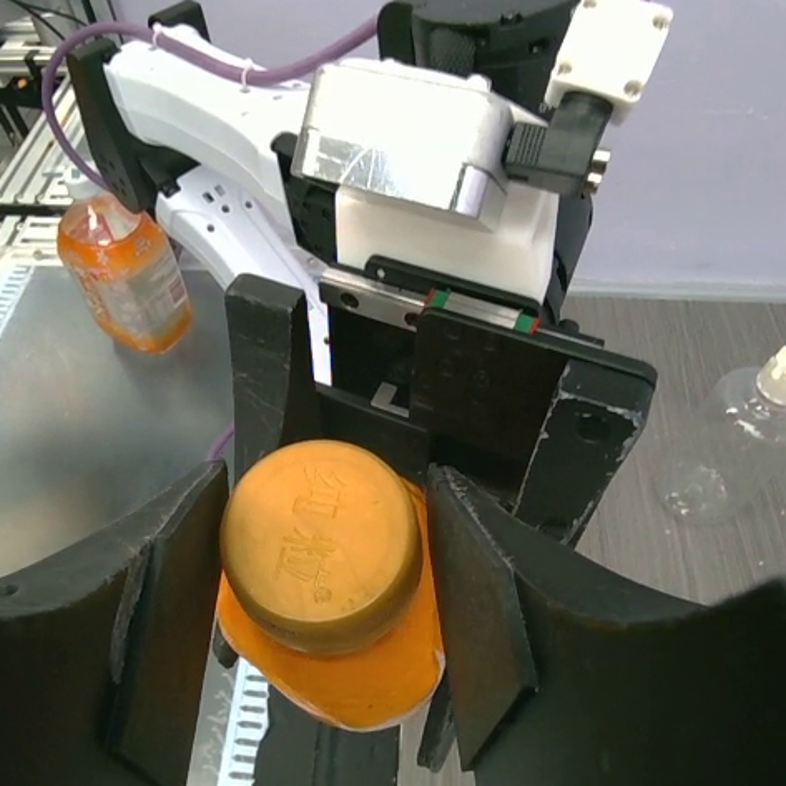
Turning the camera which way, left or right, would fail to move the bottle at pixel [760, 414] toward the centre of the frame?
A) right
B) left
Answer:
B
With the camera held level facing north, which way from centre lies the bottle at pixel [760, 414], west or east?
A) east
B) west
Answer:
A
